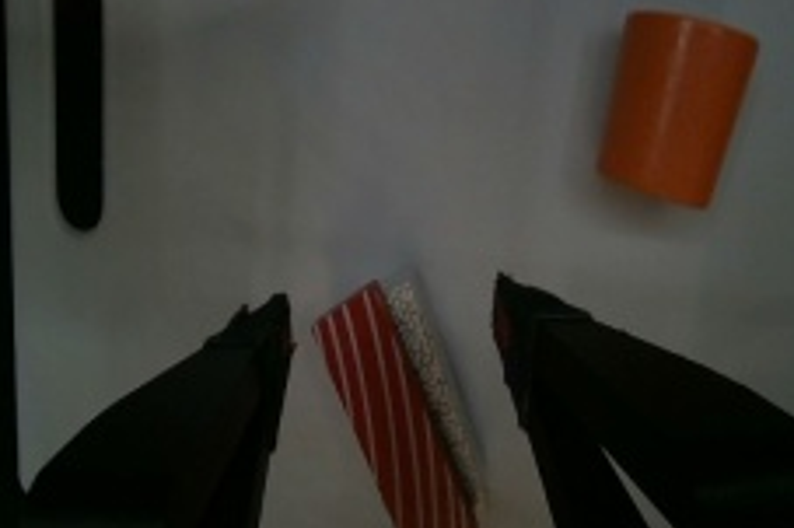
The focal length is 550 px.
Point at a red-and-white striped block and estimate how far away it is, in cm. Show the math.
Pixel: (379, 393)
Edges: (361, 441), (429, 413)
Span in pixels = sqrt((429 - 361)**2 + (441 - 413)**2) = 74 px
Actual span ~ 2.7 cm
Distance = focal length * actual span / span in pixels = 550 * 2.7 / 74 = 20.1 cm
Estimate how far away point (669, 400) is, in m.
0.084
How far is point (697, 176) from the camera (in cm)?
16.5
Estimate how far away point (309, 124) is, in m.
0.213
